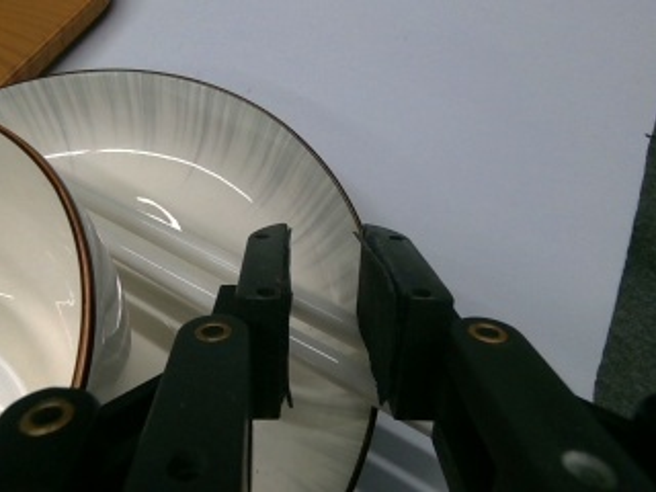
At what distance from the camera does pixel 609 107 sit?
200 millimetres

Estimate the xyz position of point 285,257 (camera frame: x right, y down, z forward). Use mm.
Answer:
(-9, 2, 91)

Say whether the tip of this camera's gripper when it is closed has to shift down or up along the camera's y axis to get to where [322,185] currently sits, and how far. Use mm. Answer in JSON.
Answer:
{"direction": "up", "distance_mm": 25}

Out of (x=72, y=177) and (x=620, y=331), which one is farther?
(x=620, y=331)

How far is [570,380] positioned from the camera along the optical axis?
0.492 ft

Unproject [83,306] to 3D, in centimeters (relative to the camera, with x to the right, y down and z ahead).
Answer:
(-4.1, 1.0, 7.1)

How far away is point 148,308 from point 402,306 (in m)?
0.094

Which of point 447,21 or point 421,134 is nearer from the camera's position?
point 421,134

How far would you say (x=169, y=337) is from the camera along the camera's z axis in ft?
0.447

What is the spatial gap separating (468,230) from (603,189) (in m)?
0.058

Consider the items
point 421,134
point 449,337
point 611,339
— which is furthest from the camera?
point 611,339

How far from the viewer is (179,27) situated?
8.01 inches

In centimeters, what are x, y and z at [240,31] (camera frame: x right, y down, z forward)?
(-4.1, -10.0, 20.5)

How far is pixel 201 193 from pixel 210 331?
93 mm

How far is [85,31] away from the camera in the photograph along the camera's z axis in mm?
199

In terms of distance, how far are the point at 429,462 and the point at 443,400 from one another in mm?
71

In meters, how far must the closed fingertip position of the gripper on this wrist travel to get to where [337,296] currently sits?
0.008

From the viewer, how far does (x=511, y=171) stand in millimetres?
182

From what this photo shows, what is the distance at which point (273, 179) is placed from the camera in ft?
0.480

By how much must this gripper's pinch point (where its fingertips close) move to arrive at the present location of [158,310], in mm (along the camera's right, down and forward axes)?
(-53, 14, 26)

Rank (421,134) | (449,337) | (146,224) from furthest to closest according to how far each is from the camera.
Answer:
(421,134), (146,224), (449,337)

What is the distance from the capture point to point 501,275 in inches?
6.43

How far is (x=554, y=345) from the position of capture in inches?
6.08

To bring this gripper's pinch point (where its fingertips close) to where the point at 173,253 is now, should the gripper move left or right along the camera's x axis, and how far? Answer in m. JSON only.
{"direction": "left", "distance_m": 0.051}

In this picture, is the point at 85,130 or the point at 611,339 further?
the point at 611,339

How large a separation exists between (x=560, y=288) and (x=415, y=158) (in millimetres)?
70

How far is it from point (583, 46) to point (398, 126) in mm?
101
